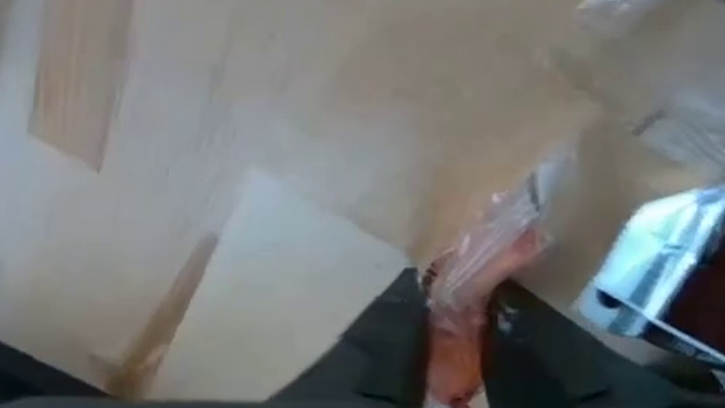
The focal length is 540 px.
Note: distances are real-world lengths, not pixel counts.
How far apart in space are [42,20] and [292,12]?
0.047 meters

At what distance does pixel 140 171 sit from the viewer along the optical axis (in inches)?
4.39

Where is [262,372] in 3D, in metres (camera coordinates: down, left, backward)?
(0.043, 0.025, -0.140)

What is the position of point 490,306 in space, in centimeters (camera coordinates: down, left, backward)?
(1.8, -2.2, -9.1)

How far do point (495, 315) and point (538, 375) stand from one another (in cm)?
1.9

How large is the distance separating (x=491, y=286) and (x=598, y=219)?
0.022 meters

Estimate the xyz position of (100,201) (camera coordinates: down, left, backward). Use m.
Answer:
(-0.001, 0.056, -0.120)

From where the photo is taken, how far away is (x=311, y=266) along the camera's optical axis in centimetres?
11.4

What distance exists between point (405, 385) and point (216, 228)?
0.065m

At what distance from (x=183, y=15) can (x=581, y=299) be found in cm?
8.3

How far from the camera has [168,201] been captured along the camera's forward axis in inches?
4.50

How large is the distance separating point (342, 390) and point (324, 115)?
4.8 cm

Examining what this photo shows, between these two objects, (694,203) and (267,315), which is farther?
(267,315)

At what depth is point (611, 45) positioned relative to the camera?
0.239 feet

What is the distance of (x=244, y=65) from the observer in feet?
0.299

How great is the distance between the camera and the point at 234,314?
0.130 m

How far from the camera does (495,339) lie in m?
0.086

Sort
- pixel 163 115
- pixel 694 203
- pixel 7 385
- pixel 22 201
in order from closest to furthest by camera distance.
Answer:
pixel 694 203 < pixel 163 115 < pixel 22 201 < pixel 7 385

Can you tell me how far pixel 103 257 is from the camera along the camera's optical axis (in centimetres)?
13.1

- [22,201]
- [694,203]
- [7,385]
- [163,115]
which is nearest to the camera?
[694,203]

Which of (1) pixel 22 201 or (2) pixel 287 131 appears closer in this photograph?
(2) pixel 287 131

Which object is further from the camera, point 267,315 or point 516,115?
point 267,315

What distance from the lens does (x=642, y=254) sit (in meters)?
0.080
